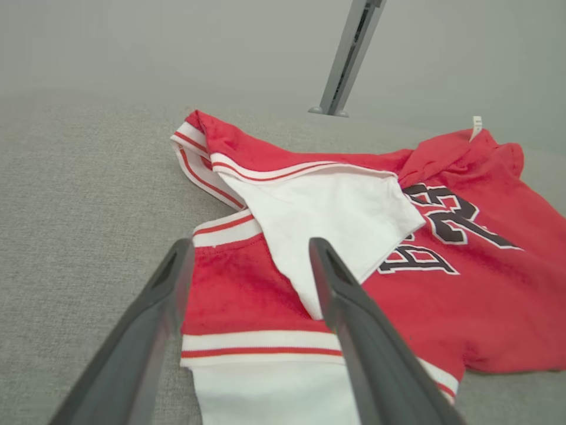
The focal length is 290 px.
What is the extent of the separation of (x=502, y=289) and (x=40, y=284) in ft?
1.059

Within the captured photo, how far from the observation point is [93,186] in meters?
0.225

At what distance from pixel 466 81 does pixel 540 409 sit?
31.56 inches

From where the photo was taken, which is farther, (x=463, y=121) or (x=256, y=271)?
(x=463, y=121)

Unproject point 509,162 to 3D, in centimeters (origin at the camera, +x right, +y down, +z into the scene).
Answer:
(27.3, -6.0, 36.5)

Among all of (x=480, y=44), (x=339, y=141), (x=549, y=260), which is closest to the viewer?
(x=549, y=260)

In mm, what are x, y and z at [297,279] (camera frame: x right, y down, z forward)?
(9, 41, 178)

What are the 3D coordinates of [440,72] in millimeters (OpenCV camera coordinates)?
(385, -343, 746)

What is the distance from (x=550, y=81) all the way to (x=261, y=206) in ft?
3.258

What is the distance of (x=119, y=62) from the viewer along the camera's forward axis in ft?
2.081

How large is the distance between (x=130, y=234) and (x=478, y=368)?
0.798 feet

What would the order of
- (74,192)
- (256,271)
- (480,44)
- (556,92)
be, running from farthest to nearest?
(556,92)
(480,44)
(74,192)
(256,271)

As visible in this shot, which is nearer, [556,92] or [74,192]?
[74,192]

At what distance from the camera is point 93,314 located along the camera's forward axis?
0.509 ft

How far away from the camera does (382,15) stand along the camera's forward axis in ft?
2.123

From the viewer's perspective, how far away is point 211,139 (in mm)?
217

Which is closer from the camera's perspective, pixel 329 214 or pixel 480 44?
pixel 329 214

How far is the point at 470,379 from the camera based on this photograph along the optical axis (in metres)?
0.181

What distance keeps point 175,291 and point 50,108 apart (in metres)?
0.357

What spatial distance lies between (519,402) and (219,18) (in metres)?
0.736

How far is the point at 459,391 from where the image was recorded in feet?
0.572

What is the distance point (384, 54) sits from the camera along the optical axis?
702mm

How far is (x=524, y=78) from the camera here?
2.559 feet
